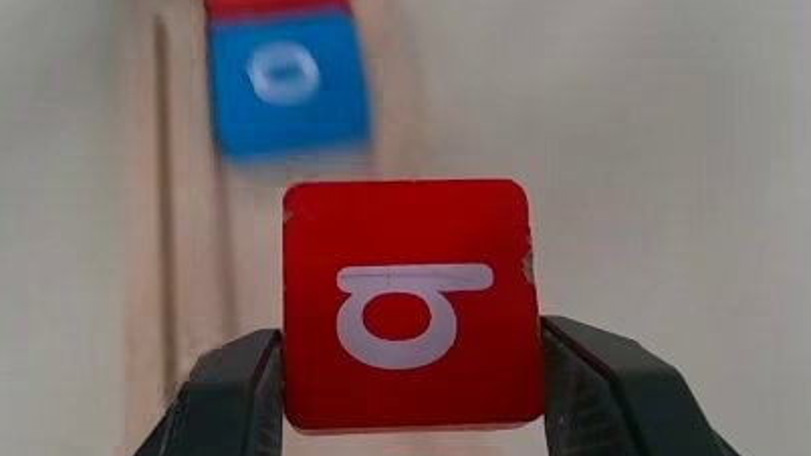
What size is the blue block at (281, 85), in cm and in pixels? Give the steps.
True span ≈ 3.3 cm
Endpoints: (213, 92), (363, 77)
Span in the image = √((363 - 213)² + (92 - 77)²) = 151 px
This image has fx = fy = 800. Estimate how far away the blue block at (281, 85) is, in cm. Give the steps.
Distance = focal length · true span / span in the image = 800 · 3.3 / 151 = 17.5 cm
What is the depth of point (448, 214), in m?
0.11
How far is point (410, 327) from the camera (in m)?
0.10
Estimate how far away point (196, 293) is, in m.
0.16
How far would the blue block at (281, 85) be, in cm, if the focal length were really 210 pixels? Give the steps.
Distance = focal length · true span / span in the image = 210 · 3.3 / 151 = 4.6 cm
